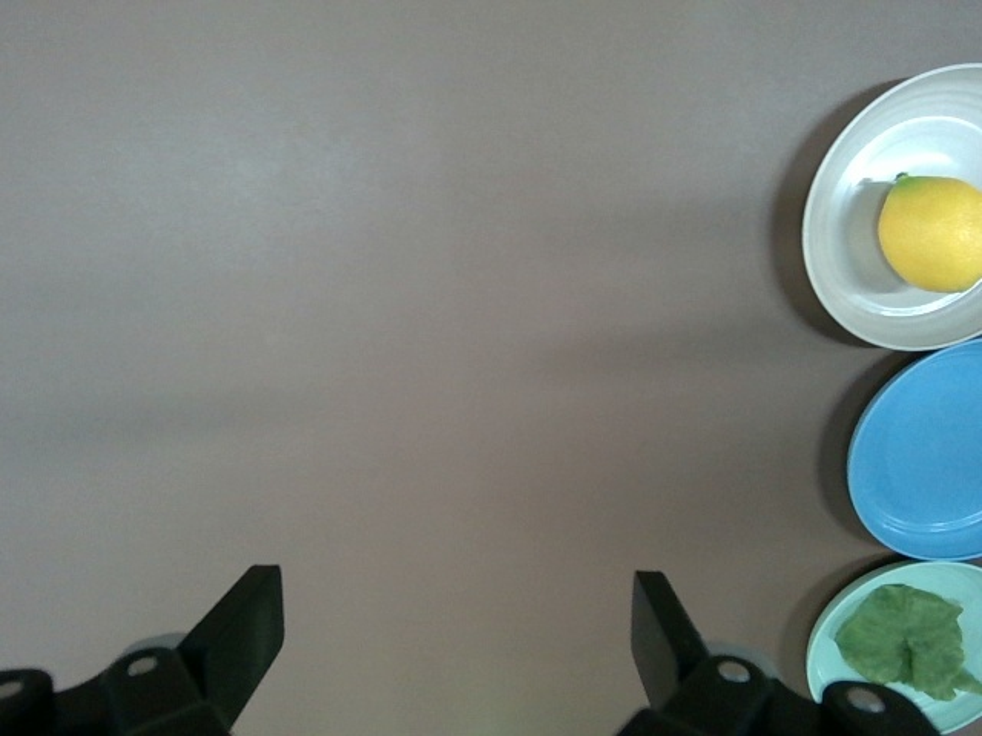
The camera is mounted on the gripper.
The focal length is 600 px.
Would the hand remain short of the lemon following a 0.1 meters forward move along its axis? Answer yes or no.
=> Yes.
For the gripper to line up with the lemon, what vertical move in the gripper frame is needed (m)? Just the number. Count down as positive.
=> -0.138
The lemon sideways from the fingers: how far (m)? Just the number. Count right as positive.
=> +0.298
